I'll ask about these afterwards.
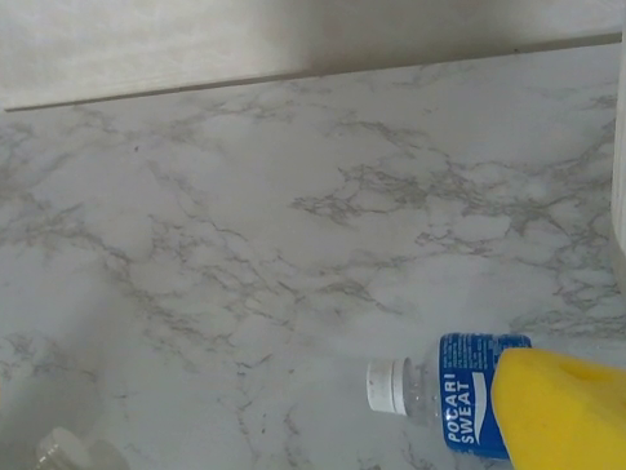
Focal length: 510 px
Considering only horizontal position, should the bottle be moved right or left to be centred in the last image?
left
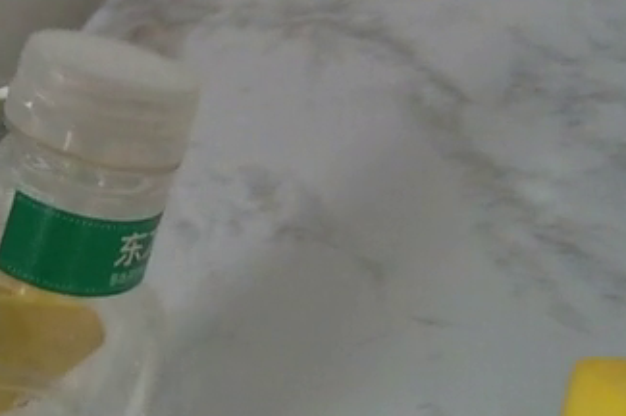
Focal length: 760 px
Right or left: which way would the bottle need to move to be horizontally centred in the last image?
right
